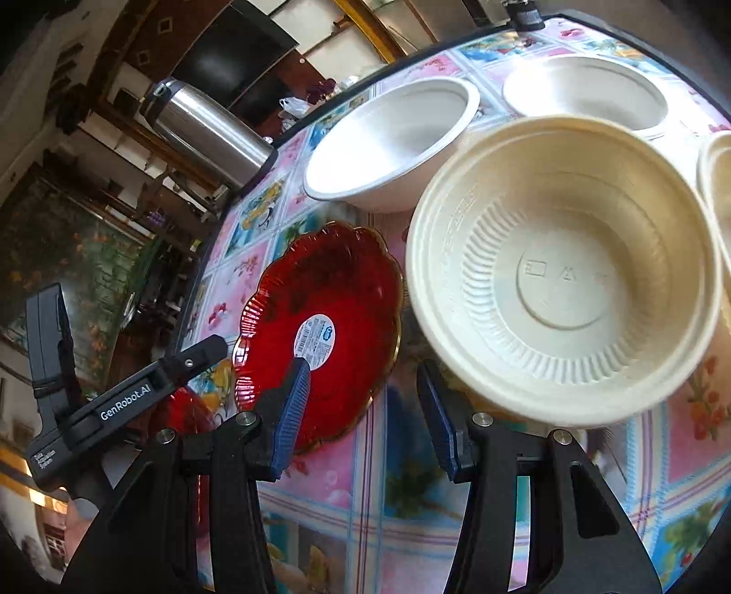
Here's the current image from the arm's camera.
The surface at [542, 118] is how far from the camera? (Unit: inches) The depth is 4.1 in.
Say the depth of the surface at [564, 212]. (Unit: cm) 12.4 cm, roughly.
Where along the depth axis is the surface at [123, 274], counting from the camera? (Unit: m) About 2.293 m from the camera.
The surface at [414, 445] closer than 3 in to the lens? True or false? false
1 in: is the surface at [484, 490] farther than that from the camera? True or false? true
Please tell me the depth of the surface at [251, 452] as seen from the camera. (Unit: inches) The surface at [251, 452] sits about 2.6 in away.
